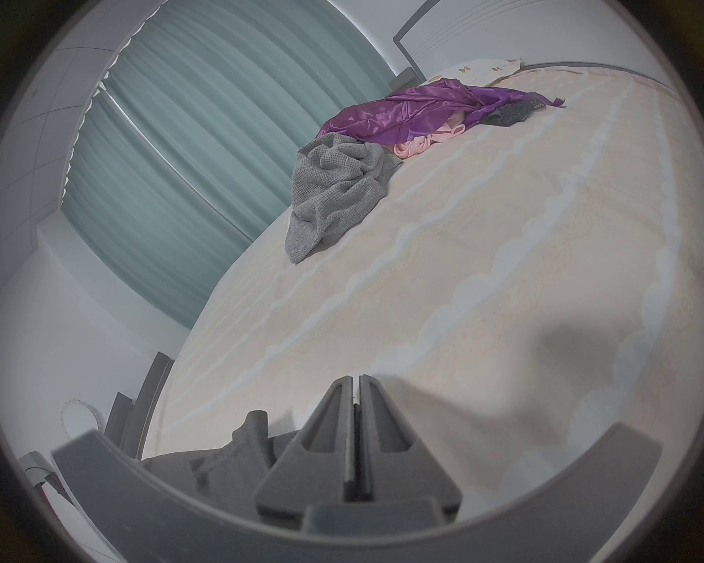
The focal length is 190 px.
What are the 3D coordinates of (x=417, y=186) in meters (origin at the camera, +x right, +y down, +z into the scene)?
(0.076, -0.109, 0.198)

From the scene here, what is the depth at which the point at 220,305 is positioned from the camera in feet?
1.807

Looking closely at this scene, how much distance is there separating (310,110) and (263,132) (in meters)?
0.353

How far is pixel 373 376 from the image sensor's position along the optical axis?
96mm

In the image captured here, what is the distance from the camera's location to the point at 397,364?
3.63 inches

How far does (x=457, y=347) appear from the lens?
78mm

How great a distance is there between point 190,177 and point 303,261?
1.622 m

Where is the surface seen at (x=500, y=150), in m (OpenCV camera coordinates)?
(0.154, -0.136, 0.140)

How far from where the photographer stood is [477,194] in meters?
0.127

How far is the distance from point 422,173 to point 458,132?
134 millimetres

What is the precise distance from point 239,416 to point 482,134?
17.14 inches

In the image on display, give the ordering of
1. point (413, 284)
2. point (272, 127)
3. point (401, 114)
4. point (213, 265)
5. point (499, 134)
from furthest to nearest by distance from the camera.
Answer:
point (213, 265) → point (272, 127) → point (401, 114) → point (499, 134) → point (413, 284)

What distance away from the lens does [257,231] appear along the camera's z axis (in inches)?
56.95

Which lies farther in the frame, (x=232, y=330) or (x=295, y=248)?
(x=232, y=330)

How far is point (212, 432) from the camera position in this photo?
153mm

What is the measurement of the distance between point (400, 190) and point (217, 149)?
154.9 centimetres

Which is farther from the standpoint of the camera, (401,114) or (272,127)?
(272,127)

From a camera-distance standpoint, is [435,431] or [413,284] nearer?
[435,431]

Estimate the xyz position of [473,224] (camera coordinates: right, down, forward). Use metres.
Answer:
(0.083, -0.039, 0.113)

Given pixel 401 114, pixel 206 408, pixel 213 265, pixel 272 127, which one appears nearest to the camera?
pixel 206 408

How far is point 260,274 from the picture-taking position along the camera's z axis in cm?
40.9

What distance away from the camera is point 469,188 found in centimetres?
13.6

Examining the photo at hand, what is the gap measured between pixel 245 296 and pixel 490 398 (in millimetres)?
428
